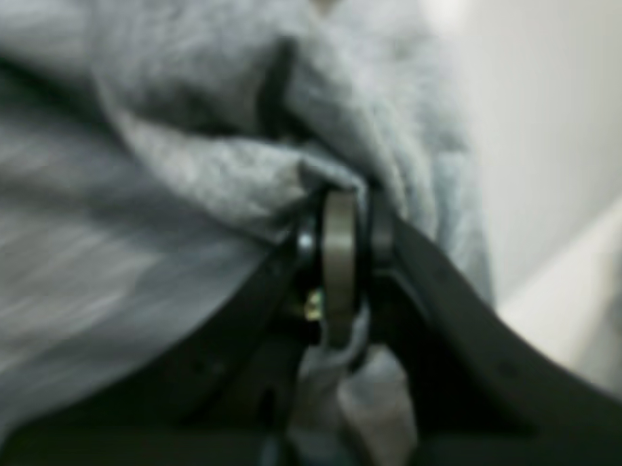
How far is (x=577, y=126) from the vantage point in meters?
0.191

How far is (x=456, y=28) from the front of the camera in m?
0.161

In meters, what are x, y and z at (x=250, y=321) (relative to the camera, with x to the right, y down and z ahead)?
(-0.011, 0.016, 0.070)

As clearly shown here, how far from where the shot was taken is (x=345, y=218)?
0.092 m

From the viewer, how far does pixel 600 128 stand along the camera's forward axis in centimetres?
19.6

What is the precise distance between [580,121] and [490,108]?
0.065 m

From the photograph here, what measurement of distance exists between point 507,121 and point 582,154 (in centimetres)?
5.9

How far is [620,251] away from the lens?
21.1 centimetres

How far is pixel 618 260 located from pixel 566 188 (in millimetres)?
67

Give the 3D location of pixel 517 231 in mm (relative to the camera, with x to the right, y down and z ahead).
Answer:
(111, -1, 188)

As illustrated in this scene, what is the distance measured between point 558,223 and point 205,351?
0.207 meters

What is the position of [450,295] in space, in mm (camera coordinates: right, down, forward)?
(28, 12, 71)

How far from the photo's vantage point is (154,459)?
41 millimetres

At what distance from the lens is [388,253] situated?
3.39 inches

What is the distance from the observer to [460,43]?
16.3cm

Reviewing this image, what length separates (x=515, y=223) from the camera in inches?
7.36
